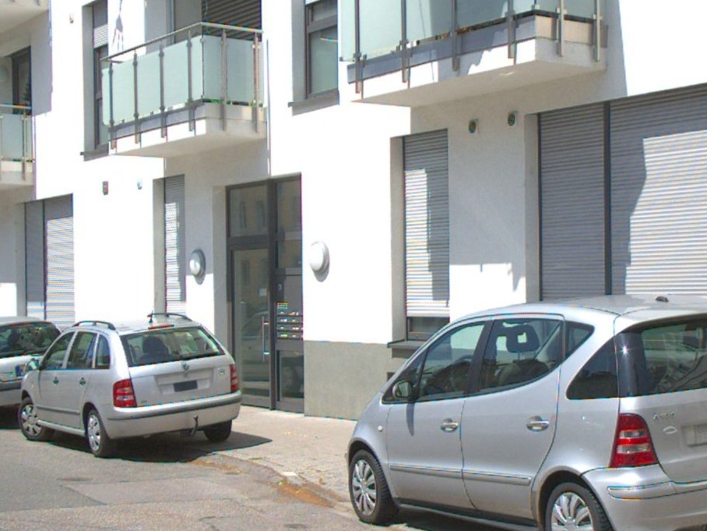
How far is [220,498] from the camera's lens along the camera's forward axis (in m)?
10.9

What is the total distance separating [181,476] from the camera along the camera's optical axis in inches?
486

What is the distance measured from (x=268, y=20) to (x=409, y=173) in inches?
142

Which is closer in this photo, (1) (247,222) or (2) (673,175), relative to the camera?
(2) (673,175)

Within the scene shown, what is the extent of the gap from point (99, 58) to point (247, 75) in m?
6.36

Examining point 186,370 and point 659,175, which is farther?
point 186,370

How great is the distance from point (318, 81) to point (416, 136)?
2.54m

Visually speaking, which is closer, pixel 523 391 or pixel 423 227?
pixel 523 391

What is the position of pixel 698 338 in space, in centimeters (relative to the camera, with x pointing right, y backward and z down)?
(219, -790, 44)

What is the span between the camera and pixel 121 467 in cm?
1317

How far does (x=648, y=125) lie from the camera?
12097 millimetres

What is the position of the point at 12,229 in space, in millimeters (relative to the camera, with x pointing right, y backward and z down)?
(-6859, -25470, -685)

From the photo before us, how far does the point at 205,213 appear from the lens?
62.1ft

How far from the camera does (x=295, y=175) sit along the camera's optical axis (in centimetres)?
1722

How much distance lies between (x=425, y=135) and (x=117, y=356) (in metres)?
4.36

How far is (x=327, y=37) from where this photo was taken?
55.6 ft

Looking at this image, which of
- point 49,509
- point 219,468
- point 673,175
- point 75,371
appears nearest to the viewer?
point 49,509

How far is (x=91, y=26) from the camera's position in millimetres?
22624

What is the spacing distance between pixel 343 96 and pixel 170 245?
5.46 m

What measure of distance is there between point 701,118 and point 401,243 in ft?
15.0

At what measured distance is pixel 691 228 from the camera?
11650mm

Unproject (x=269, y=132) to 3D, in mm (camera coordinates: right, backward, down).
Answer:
(-1148, -17406, -1744)

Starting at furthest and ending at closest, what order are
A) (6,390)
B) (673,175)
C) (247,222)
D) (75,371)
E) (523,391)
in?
(247,222), (6,390), (75,371), (673,175), (523,391)
